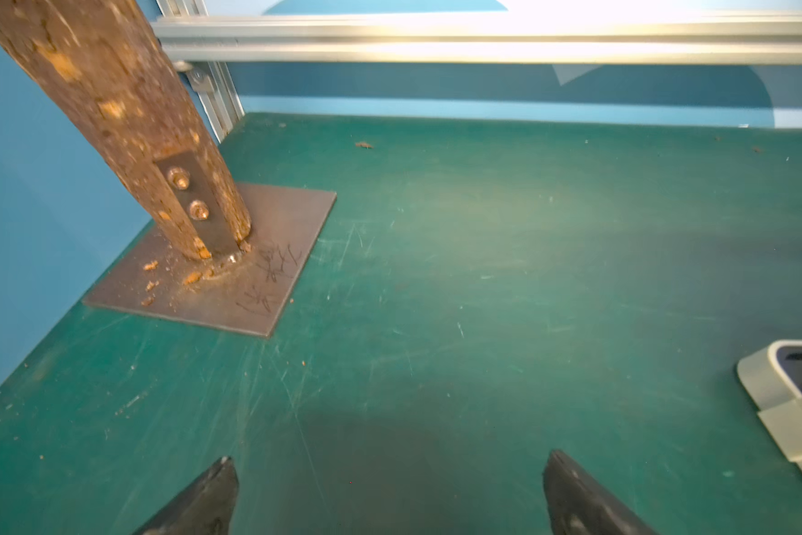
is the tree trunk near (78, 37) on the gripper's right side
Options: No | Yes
No
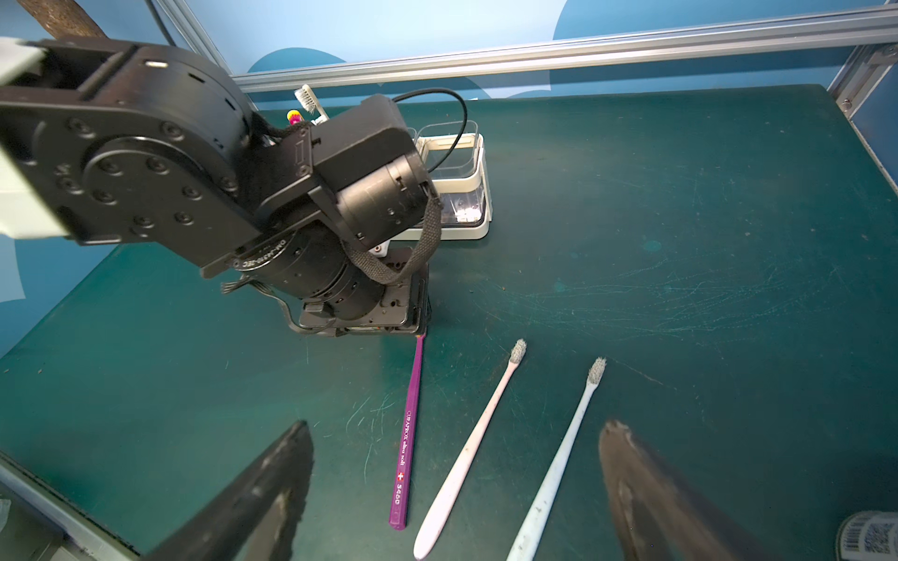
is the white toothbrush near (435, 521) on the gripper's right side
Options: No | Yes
No
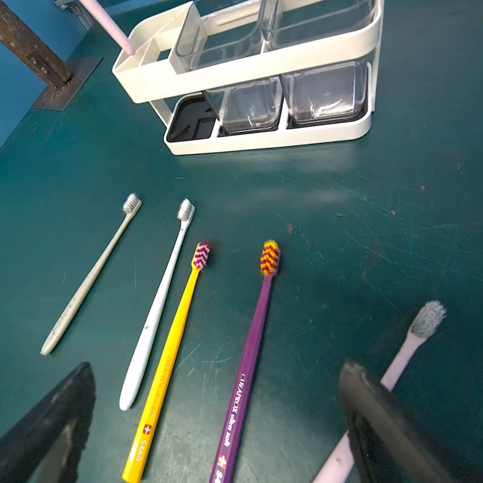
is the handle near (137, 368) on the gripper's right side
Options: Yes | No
No
